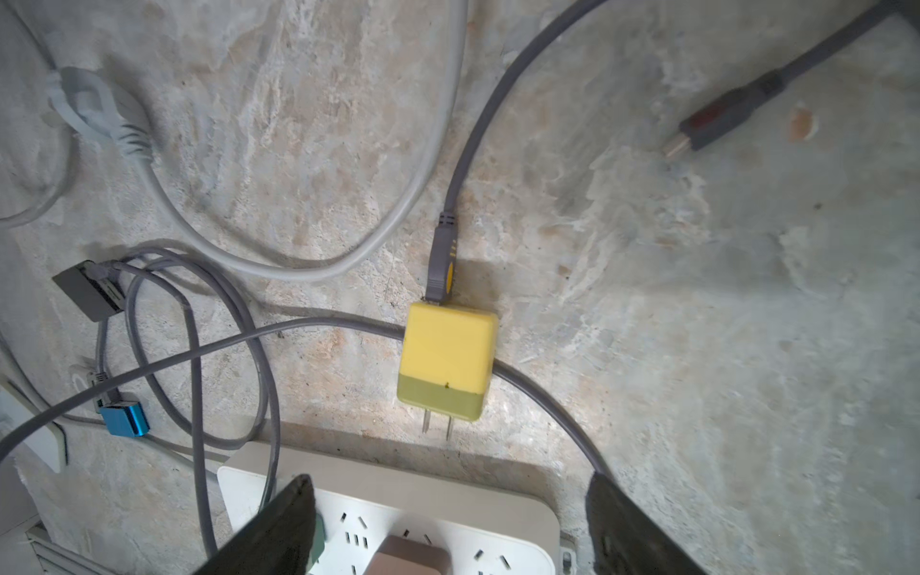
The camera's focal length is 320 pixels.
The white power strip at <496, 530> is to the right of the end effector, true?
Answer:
yep
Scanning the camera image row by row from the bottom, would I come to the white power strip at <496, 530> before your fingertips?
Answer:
yep
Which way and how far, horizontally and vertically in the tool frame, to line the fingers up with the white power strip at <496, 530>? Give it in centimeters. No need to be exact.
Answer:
right 3 centimeters / down 8 centimeters
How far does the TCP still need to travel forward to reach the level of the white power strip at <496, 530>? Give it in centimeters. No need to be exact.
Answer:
4 centimeters
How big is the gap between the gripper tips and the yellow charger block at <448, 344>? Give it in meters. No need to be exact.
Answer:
0.06 meters
